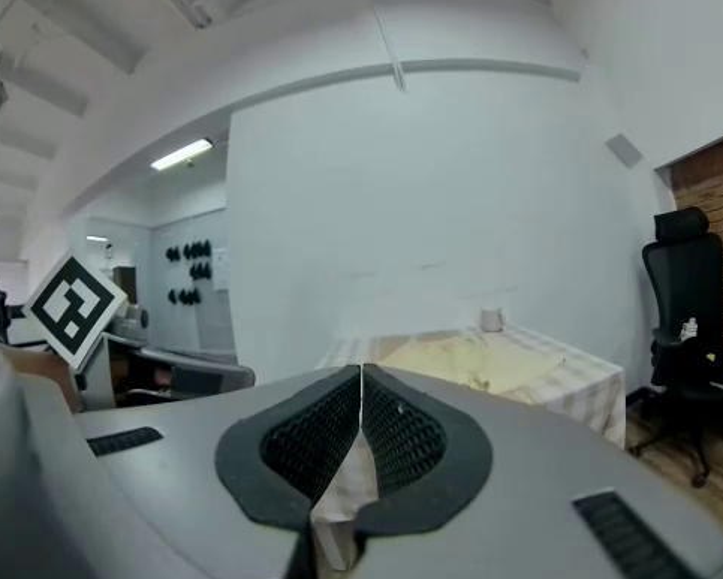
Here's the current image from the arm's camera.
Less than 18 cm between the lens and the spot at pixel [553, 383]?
no

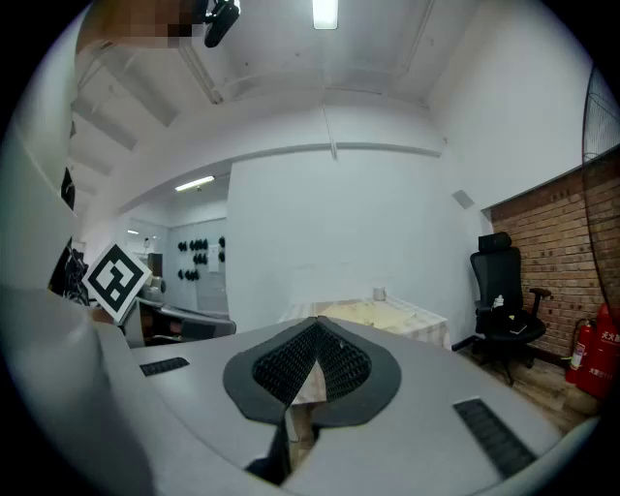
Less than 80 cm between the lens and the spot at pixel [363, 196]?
no

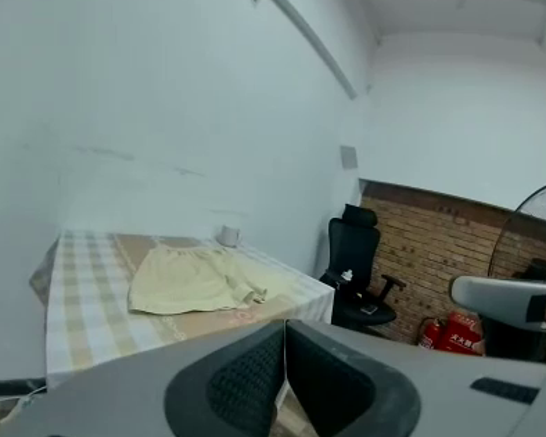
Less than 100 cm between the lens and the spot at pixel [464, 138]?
no

